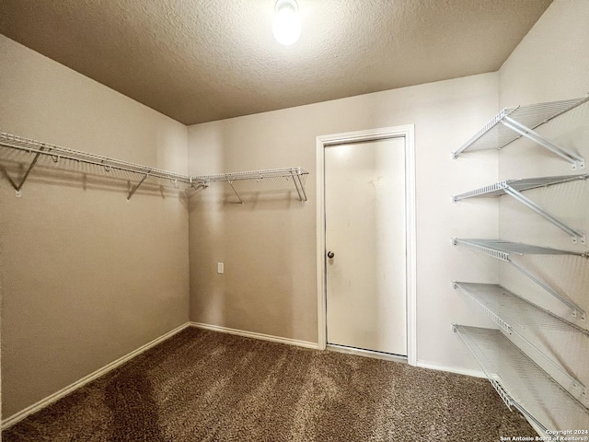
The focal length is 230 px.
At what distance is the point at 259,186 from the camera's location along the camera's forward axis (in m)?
2.47

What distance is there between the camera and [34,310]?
5.07 feet

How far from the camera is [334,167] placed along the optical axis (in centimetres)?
226

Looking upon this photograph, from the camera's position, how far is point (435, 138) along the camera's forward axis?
6.36 ft

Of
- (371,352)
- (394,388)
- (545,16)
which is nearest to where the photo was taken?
(545,16)

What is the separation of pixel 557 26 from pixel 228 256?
286 centimetres

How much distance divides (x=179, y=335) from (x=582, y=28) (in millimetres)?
3629

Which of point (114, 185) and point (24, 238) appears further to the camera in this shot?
point (114, 185)

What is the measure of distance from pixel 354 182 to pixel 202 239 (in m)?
1.79

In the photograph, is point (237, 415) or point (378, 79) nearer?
point (237, 415)

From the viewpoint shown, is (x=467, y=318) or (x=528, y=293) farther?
(x=467, y=318)

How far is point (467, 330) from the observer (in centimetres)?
184

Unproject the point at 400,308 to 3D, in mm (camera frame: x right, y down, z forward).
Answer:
(943, 780, 2084)

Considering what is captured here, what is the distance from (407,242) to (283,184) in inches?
50.0

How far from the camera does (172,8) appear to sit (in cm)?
128

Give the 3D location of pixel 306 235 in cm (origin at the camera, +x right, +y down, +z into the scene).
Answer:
(12, 14, 231)

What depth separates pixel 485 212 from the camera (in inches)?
71.4

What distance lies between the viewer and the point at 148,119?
91.4 inches

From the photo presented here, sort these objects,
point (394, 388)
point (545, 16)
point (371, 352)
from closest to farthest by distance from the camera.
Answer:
1. point (545, 16)
2. point (394, 388)
3. point (371, 352)

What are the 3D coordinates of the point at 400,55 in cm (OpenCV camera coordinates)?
(74, -116, 164)

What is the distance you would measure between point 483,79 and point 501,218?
3.57ft

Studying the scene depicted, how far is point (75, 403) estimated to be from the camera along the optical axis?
160 centimetres

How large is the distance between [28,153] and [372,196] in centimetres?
255
